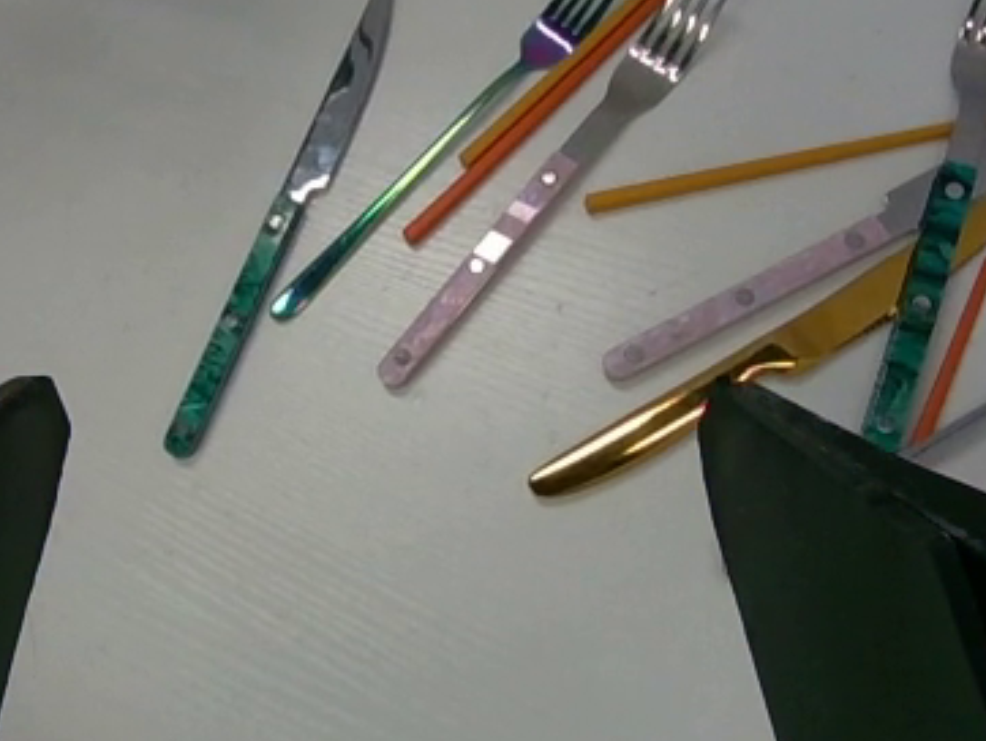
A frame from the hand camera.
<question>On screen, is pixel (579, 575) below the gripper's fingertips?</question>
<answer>Yes.</answer>
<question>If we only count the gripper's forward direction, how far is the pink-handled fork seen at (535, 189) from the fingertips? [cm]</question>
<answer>~21 cm.</answer>
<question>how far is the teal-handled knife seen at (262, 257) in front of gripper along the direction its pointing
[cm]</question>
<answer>~20 cm.</answer>
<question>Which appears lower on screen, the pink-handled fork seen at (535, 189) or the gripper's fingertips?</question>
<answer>The gripper's fingertips.</answer>
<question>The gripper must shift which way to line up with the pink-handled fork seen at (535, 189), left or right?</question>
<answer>Right.</answer>
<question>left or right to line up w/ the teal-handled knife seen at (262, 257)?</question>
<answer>Left.</answer>
